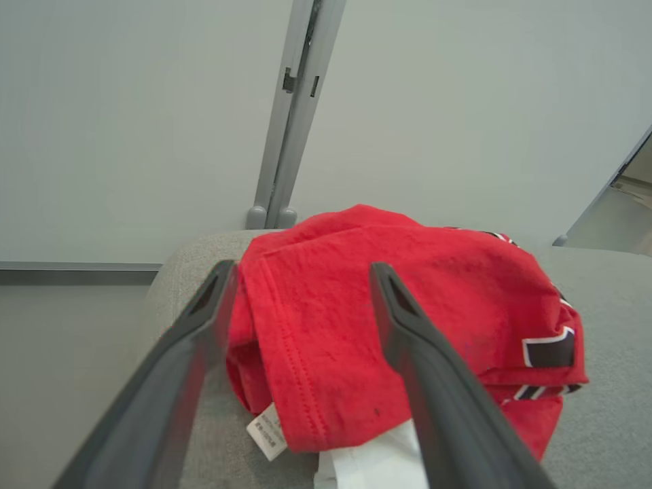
What's nearer the camera in this picture, pixel 492,154 or pixel 325,396? Answer in JSON.
Answer: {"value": "pixel 325,396"}
How far back from the lens is pixel 573,43 (cm)? Round it. Answer in JSON.
Answer: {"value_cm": 71}
Which is at less depth: pixel 306,412 or pixel 0,400? Answer in JSON.
Answer: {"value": "pixel 306,412"}
Depth reading at pixel 447,205 (cm)? Round it. Answer in JSON.
Answer: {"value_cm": 87}
Please report the distance between the lens and pixel 153,210. I need it in cm. Round it. Answer in JSON.
Answer: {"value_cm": 61}
